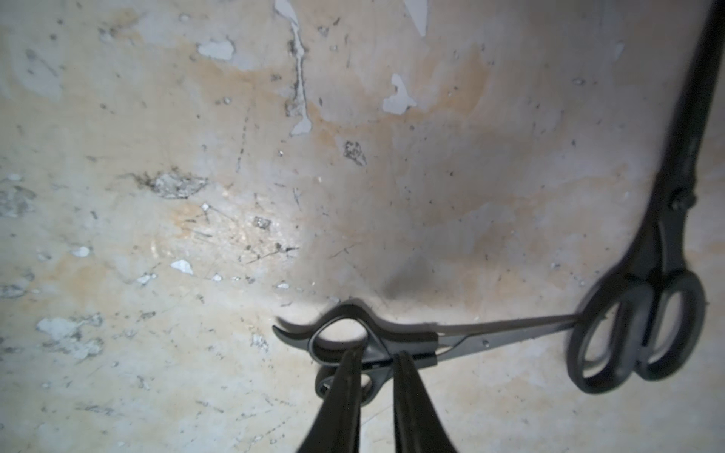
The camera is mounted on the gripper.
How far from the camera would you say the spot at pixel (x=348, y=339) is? 118 millimetres
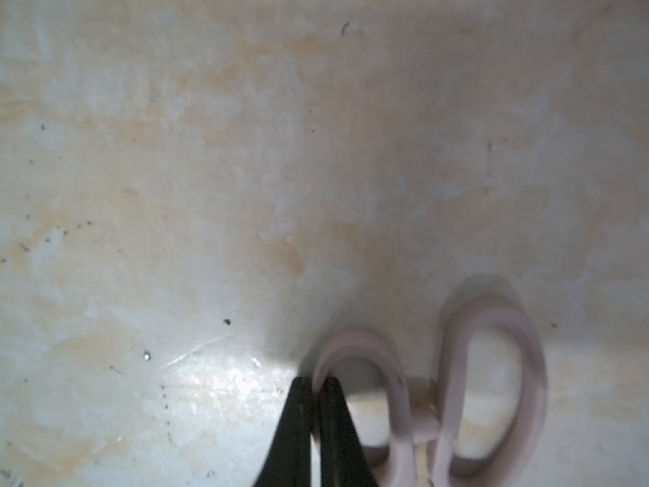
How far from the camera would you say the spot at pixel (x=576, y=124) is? 80 millimetres
